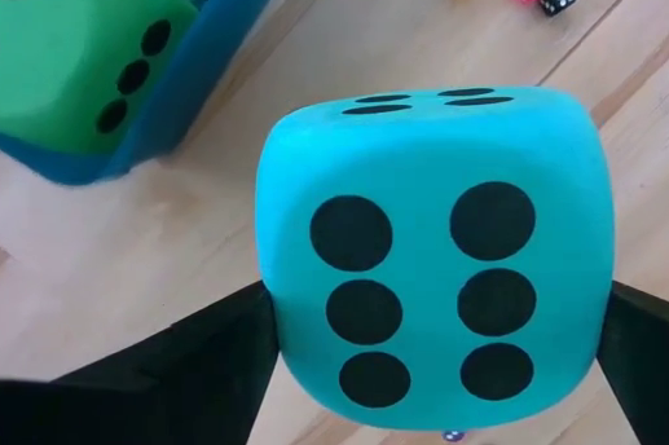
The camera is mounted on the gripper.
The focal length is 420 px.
- If I'm the end effector, what's the offset to the green die seen at (79, 36) from my fingertips?
- left 12.2 cm; up 6.5 cm; forward 6.1 cm
- If I'm the end effector, what's the offset to the blue tray seen at (227, 14) from my fingertips?
- left 8.8 cm; up 7.7 cm; forward 11.0 cm
- If I'm the end effector, what's the offset to the teal die seen at (436, 202) from my fingertips?
- left 0.2 cm; up 3.0 cm; back 1.7 cm
